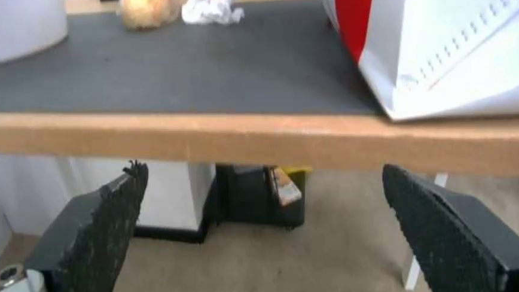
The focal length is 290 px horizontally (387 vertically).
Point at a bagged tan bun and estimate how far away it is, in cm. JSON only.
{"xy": [148, 0], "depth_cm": 45.4}
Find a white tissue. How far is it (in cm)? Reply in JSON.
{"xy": [204, 8], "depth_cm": 45.8}
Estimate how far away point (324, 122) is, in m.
0.207
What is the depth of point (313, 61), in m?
0.298
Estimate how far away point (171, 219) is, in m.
1.281
